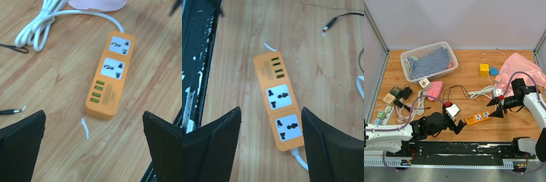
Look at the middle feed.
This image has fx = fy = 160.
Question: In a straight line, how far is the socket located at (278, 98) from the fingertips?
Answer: Estimated at 10.8 cm.

